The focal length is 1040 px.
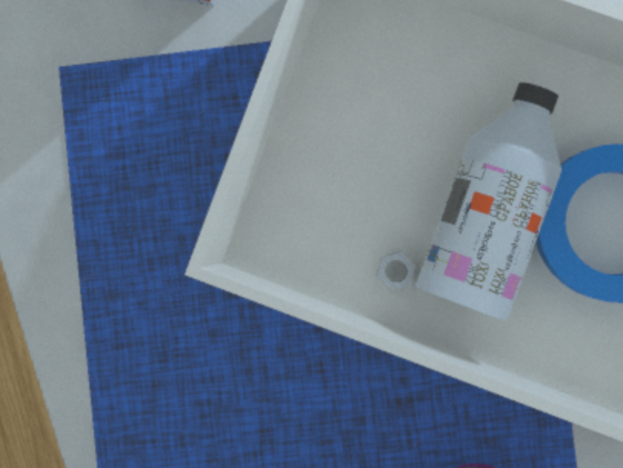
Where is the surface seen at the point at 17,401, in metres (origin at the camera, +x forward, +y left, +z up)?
(1.613, 0.456, -0.259)

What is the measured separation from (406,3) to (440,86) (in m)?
0.07

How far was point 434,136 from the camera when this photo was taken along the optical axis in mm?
788

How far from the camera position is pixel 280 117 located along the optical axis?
0.79 meters

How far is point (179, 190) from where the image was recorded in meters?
0.80

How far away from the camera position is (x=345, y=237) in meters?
0.79

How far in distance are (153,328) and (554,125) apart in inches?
13.49

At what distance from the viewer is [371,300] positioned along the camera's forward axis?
78.9 centimetres

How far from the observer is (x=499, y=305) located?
720 millimetres

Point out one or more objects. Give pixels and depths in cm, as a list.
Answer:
- nut (405, 279): 77.5 cm

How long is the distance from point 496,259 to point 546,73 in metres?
0.17

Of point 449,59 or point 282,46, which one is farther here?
point 449,59

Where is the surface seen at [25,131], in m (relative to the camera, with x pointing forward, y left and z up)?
(0.805, 0.225, 0.080)

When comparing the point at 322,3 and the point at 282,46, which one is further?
the point at 322,3

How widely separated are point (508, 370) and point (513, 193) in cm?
14.9

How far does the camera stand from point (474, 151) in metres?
0.73

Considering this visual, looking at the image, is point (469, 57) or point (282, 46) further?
point (469, 57)

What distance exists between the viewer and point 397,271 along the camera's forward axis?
2.588ft
